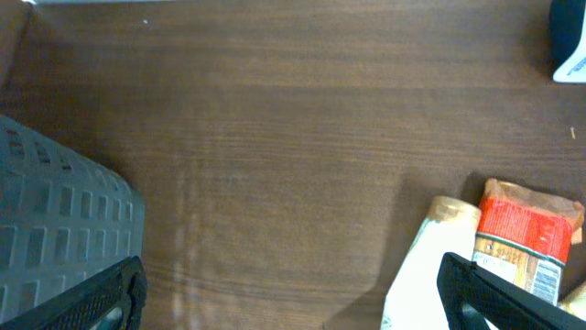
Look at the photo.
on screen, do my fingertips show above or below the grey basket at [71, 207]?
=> below
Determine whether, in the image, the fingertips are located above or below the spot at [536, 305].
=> above
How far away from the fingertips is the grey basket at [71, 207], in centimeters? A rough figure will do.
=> ~24 centimeters
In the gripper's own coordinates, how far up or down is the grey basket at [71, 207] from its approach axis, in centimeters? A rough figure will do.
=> 7 centimeters down
